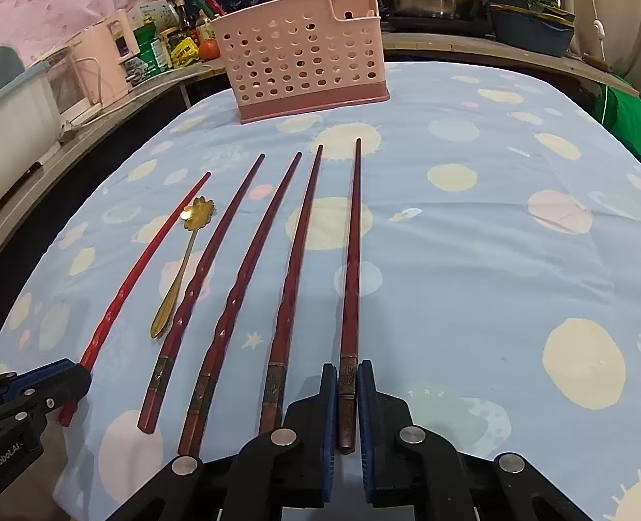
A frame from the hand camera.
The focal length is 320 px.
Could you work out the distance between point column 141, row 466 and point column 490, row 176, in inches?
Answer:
Roughly 10.7 inches.
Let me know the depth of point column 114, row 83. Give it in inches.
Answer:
Roughly 23.3 inches.
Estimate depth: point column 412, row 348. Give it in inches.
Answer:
Roughly 5.0 inches.
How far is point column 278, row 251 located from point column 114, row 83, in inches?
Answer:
Roughly 31.1 inches.
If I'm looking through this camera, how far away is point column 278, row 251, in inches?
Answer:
Roughly 7.4 inches.
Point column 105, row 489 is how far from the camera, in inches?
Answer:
Roughly 4.0 inches.
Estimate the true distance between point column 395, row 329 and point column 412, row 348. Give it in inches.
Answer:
Roughly 0.5 inches.
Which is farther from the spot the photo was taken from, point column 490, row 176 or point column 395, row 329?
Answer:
Point column 490, row 176.
